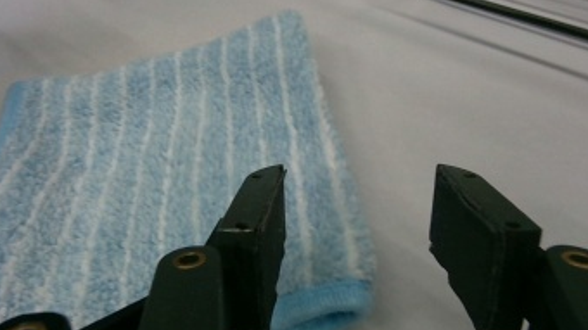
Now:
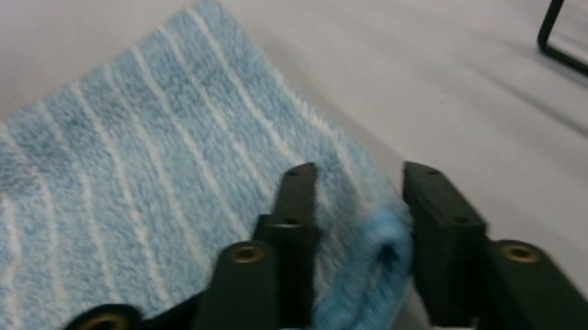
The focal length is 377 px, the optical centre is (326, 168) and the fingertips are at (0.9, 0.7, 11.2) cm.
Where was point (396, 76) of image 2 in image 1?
[330, 21]
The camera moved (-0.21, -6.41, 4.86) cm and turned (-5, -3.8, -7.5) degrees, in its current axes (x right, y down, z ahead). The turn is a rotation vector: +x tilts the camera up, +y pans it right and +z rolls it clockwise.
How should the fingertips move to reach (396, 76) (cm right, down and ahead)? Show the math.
Same point in image 1: (330, 21)
Lens distortion: small
Corrected for the turn = (330, 21) rotated by (5, 3.8, 7.5) degrees = (378, -16)
Disparity in y = -16 - 76 = -92 px
Pixels from centre = -16 - 168 = -184 px
Depth = (focal length · move down - pixels from centre · move ahead) / disparity = (377 · (-6.41) - (-184) · 4.86) / (-92) = (-2416.57 - (-894.24)) / (-92) = -1522.33 / (-92) = 16.5 cm
Right of the camera = (x - centre x) · depth / focal length = (396 - 326) · 16.5 / 377 = 3.1 cm
Down from the camera = (y - centre y) · depth / focal length = (76 - 168) · 16.5 / 377 = -4.0 cm
From the fingertips = (right, down, depth) - fingertips = (3.1, -4.0, 16.5) - (0.9, 0.7, 11.2) = (2.2, -4.7, 5.3) cm
Between the fingers? no
